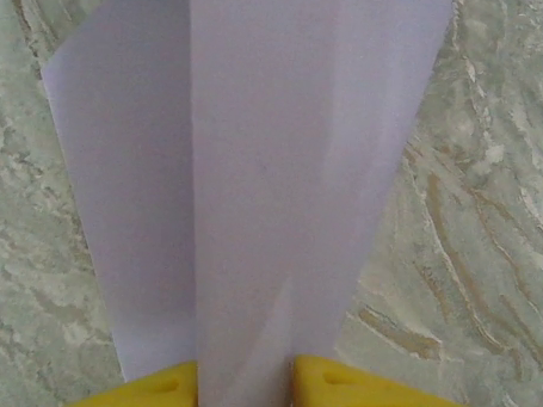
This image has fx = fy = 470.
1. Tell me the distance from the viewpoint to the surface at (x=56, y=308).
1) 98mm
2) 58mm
1
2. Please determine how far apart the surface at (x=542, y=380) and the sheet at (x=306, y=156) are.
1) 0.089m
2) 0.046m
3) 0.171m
1
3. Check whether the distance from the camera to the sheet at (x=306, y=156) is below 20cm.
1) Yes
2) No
1
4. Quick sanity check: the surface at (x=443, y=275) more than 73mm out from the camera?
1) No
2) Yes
2
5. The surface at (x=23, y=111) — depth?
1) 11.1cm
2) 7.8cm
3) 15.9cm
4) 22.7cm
1
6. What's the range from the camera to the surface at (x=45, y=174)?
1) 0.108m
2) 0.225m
1
